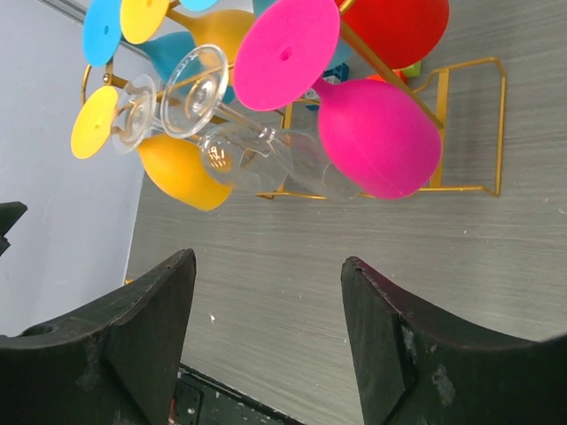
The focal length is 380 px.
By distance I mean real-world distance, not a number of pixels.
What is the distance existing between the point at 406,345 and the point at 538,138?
1.485 ft

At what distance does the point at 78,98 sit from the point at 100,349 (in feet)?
3.156

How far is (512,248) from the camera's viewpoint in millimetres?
426

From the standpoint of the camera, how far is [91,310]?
0.085m

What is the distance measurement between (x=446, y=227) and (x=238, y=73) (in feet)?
1.125

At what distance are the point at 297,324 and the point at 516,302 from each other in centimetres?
29.2

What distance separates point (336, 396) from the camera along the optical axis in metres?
0.519

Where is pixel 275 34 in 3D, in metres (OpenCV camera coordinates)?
(-0.005, -0.107, 0.228)

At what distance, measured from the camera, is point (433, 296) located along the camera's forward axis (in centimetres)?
46.7

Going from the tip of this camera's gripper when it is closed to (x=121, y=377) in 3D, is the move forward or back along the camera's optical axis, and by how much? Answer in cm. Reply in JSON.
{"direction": "back", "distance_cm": 7.4}

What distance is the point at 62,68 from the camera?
84.0 centimetres

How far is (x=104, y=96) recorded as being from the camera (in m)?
0.365

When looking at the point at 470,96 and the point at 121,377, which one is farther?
the point at 470,96

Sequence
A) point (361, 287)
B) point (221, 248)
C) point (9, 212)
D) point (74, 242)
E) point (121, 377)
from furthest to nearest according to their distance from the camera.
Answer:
point (74, 242), point (221, 248), point (9, 212), point (361, 287), point (121, 377)

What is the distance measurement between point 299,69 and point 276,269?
0.447 metres

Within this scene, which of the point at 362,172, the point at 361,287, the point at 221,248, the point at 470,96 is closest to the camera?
the point at 361,287

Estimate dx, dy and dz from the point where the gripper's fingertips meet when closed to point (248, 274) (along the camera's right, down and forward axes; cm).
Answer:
(-5.4, 9.0, 50.7)

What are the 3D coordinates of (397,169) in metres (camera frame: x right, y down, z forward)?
(0.086, -0.032, 0.291)

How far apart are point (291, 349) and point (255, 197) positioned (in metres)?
0.264

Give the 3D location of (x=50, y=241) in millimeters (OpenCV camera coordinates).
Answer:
(-517, 64, 832)

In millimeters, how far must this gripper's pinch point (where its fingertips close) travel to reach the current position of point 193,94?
166

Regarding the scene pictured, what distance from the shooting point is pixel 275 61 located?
22.5 centimetres

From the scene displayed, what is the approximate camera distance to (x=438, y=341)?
0.062 m

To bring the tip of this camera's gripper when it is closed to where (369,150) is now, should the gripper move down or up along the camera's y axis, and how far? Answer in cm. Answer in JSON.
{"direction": "up", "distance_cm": 6.2}

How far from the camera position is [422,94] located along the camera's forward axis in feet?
1.718

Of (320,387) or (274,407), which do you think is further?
(274,407)

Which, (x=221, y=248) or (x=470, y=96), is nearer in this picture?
(x=470, y=96)
